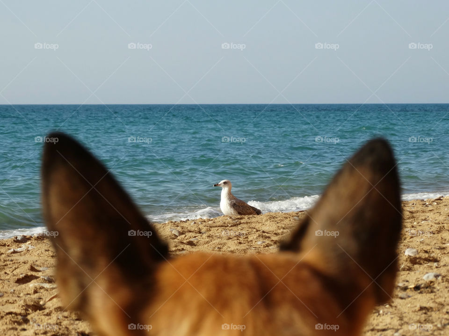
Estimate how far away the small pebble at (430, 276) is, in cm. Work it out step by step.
Edge pixels: (422, 278), (441, 275)
Actual span ~ 21.6 cm
Span in the image = sqrt((441 - 422)**2 + (278 - 275)**2) = 19 px
Focal length ~ 430 px
Distance from the camera = focal length * actual span / span in the image = 430 * 21.6 / 19 = 488.8 cm
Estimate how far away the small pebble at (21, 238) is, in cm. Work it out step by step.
Edge pixels: (14, 239), (28, 238)
Actual span ~ 25.7 cm
Span in the image = sqrt((28 - 14)**2 + (239 - 238)**2) = 14 px
Distance from the camera = focal length * actual span / span in the image = 430 * 25.7 / 14 = 789.4 cm
